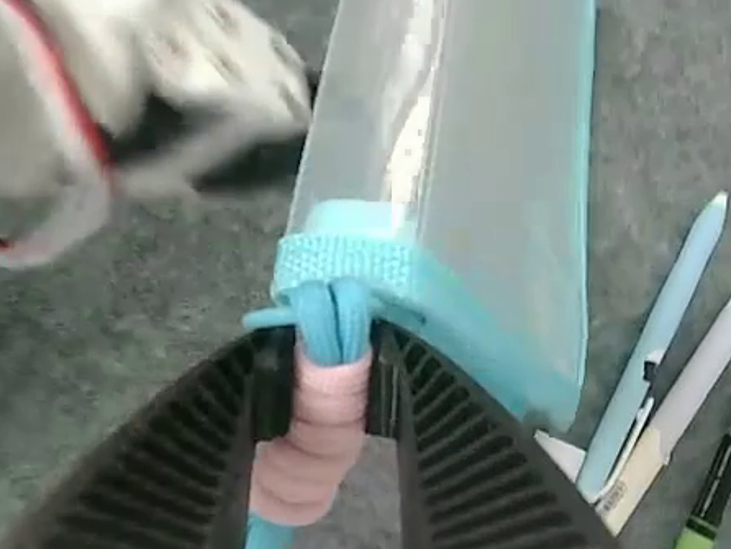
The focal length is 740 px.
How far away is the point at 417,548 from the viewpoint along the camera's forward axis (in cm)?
8.8

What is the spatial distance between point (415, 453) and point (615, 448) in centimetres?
20.7

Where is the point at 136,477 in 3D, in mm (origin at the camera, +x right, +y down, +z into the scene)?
(-28, 25, 94)

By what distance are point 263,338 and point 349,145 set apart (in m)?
0.057

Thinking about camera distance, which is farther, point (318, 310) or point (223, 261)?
point (223, 261)

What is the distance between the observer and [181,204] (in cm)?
27.7

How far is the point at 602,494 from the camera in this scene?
285 mm

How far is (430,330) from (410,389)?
0.132 feet

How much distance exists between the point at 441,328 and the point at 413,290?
0.058ft

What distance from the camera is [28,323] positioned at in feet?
0.893

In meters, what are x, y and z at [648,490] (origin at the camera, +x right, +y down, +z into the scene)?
(0.111, 0.084, 0.294)

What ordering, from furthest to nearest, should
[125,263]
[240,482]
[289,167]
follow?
[125,263] > [289,167] > [240,482]

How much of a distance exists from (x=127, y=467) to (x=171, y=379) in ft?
0.616

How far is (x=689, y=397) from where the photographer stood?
0.288 meters

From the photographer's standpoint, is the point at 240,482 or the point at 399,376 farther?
the point at 399,376

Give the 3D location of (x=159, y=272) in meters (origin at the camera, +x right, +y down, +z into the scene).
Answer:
(-0.076, -0.001, 0.276)

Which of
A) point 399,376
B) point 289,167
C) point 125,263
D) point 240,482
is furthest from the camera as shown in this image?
point 125,263

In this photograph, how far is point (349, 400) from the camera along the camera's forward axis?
0.132 metres

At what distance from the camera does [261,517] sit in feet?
0.490

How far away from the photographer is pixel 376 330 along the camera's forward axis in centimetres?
13.9

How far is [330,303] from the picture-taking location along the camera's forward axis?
13.4cm

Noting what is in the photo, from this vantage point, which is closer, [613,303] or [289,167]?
[289,167]

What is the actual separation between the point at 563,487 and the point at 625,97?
0.237 meters
